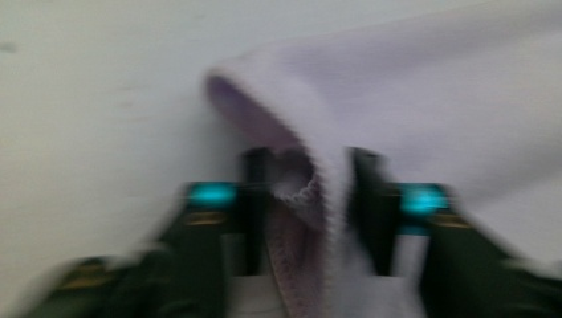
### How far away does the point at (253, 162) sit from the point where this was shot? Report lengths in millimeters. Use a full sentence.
The range from the camera to the point at (253, 162) is 85 mm.

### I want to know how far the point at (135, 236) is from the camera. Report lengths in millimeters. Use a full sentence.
Relative to the camera, the point at (135, 236) sits at a depth of 96 mm.

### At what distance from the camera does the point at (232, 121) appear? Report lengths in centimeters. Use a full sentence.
The distance between the lens and the point at (232, 121) is 10.1 cm.

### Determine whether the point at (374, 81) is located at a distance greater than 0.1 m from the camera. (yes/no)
yes

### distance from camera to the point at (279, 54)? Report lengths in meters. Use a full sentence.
The point at (279, 54) appears at a camera distance of 0.128 m.

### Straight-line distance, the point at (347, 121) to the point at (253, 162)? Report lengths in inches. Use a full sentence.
Going straight from the point at (347, 121) to the point at (253, 162) covers 2.5 in.

